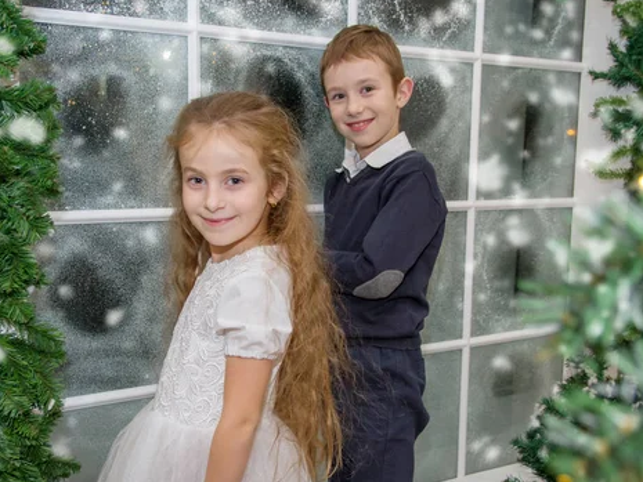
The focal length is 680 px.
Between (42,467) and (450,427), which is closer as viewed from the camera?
(42,467)

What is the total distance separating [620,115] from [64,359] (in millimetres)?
1423

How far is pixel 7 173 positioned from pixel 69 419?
59 cm

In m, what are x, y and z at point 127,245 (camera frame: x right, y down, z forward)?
(-0.42, 0.01, 1.49)

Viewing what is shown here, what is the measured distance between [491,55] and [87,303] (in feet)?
4.09

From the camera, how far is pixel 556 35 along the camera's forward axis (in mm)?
2021

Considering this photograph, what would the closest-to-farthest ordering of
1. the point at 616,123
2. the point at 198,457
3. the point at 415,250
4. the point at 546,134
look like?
1. the point at 198,457
2. the point at 415,250
3. the point at 616,123
4. the point at 546,134

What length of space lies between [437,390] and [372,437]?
57 centimetres

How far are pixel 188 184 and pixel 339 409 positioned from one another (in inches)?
22.8

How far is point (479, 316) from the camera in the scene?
6.60 ft

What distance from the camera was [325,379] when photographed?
124 centimetres

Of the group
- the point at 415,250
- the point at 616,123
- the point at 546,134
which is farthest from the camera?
the point at 546,134

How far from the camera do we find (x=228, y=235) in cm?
113

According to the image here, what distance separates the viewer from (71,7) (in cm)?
137

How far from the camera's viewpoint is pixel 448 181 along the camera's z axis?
1890 mm

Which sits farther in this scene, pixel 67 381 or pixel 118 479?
pixel 67 381

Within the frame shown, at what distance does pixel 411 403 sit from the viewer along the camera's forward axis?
4.80 ft

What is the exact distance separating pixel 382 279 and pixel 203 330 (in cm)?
37

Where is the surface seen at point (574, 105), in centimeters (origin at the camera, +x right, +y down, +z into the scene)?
(77, -41, 209)

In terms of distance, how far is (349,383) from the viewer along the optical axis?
56.1 inches

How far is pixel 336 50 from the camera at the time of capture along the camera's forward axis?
4.77 ft

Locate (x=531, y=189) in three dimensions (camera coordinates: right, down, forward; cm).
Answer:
(63, -15, 205)

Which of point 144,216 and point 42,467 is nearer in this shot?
point 42,467
